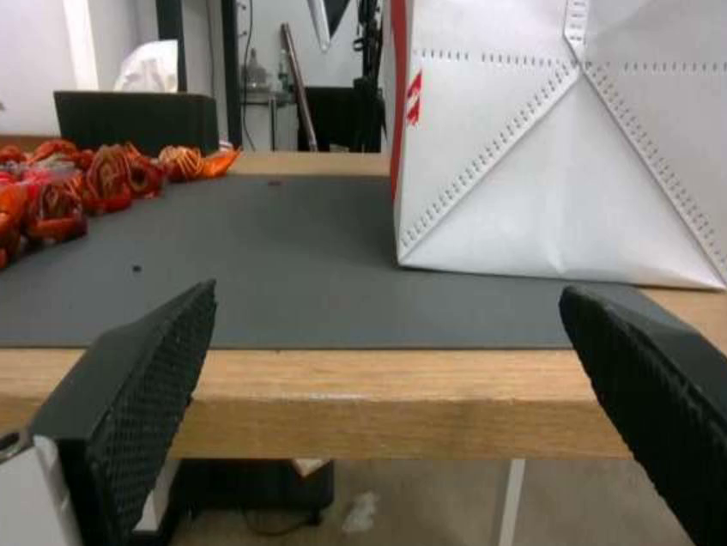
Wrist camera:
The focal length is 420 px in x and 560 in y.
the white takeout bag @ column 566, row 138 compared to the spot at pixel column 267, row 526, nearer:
white takeout bag @ column 566, row 138
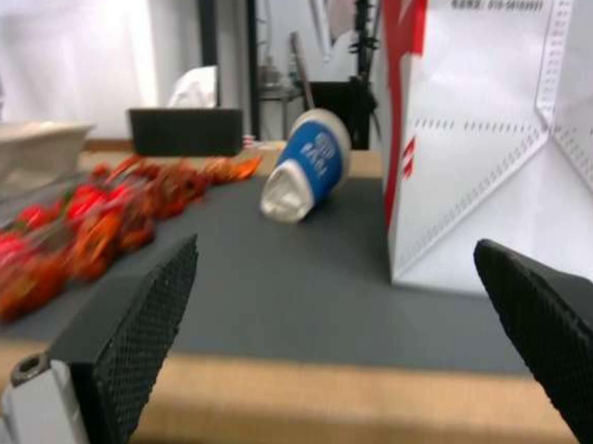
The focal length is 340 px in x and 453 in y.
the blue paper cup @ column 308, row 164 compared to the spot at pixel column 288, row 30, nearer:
blue paper cup @ column 308, row 164
